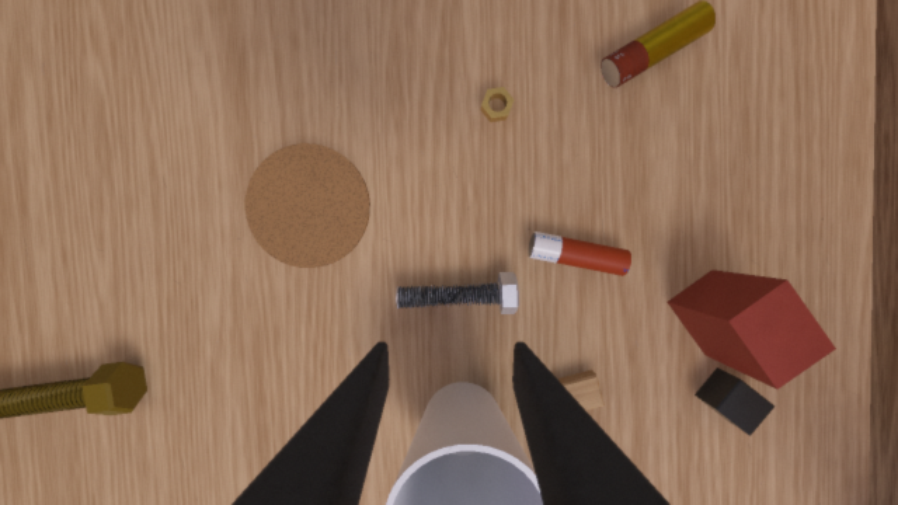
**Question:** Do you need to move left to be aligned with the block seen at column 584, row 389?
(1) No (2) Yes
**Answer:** 1

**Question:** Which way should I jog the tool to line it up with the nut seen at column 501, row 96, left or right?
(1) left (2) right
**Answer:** 2

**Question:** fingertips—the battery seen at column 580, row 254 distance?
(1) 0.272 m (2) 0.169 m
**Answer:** 2

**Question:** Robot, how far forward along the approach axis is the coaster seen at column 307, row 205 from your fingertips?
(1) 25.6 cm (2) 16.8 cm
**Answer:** 2

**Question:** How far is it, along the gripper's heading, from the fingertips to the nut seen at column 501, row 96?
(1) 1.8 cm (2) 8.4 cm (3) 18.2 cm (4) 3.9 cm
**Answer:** 3

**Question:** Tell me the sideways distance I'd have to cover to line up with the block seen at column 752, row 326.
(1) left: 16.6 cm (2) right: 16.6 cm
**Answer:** 2

